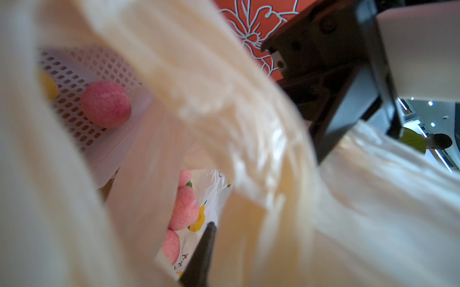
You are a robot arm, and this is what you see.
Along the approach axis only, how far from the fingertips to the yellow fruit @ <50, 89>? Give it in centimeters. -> About 15.5 centimeters, forward only.
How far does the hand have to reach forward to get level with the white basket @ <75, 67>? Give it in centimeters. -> The white basket @ <75, 67>: 24.5 centimeters.
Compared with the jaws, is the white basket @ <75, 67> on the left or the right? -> Left, judging by the image.
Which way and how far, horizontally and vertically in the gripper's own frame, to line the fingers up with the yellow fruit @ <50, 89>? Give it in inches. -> The alignment correction needed for the yellow fruit @ <50, 89> in the end effector's frame is 9.4 inches to the left and 1.9 inches up.
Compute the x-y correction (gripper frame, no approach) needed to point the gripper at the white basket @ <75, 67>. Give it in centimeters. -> The in-plane displacement from the gripper axis to the white basket @ <75, 67> amounts to 27.7 centimeters to the left and 6.5 centimeters up.
